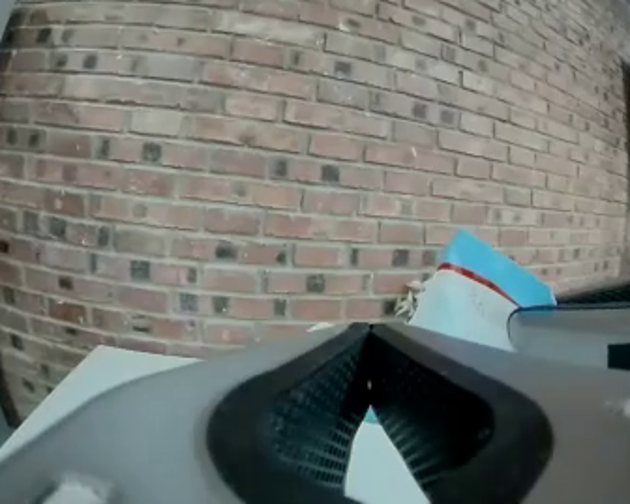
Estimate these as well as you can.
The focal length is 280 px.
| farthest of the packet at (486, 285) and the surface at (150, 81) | the surface at (150, 81) |
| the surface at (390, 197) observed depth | 581mm |
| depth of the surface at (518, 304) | 129mm |
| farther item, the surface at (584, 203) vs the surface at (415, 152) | the surface at (584, 203) |
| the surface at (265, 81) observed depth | 489mm |
